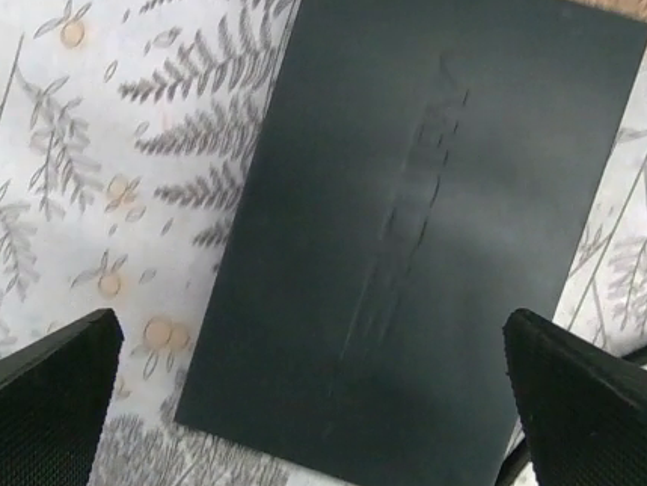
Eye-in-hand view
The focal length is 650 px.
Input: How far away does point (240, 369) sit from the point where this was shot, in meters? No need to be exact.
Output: 0.20 meters
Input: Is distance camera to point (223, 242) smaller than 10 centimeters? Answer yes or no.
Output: No
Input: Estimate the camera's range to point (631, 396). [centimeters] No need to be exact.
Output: 9 centimeters
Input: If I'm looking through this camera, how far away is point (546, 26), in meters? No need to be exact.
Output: 0.19 meters
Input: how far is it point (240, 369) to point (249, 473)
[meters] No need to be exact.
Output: 0.05 meters
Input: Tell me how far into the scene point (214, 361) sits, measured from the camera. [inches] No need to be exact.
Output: 8 inches
